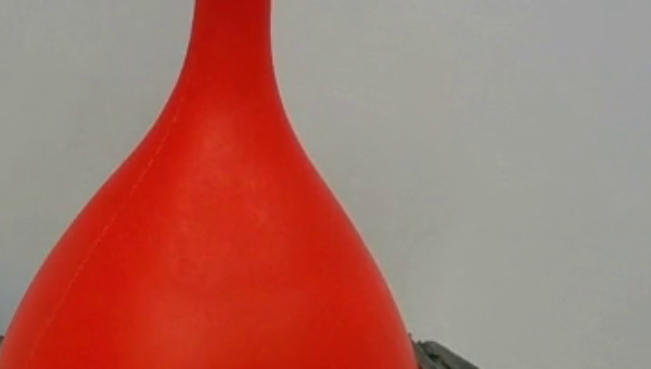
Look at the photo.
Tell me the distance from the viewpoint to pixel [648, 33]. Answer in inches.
10.6in

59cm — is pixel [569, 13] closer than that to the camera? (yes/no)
yes

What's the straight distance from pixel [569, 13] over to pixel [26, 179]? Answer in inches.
11.9in

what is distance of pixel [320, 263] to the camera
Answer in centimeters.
10.0cm

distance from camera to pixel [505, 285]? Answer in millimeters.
331mm

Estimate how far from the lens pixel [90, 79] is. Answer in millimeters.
386mm

